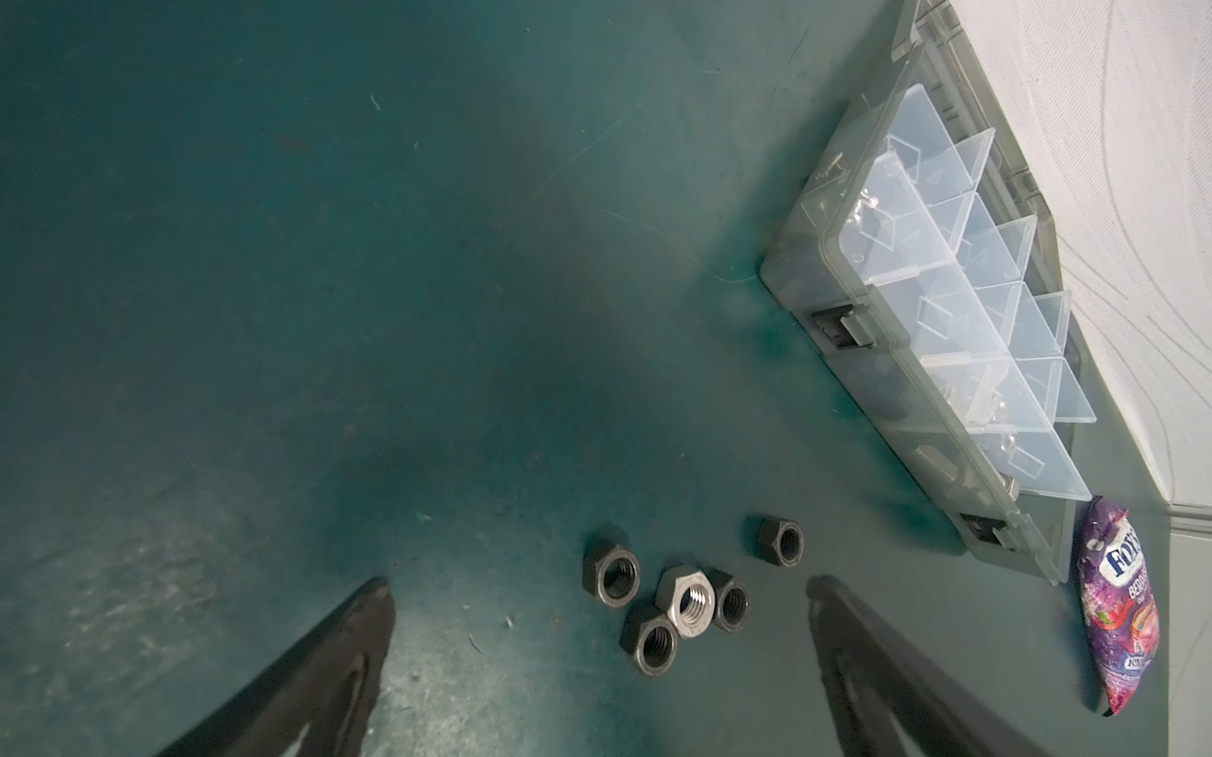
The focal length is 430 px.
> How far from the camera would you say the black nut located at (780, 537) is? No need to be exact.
221 mm
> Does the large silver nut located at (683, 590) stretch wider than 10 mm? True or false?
true
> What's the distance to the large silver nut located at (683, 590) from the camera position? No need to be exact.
180 mm
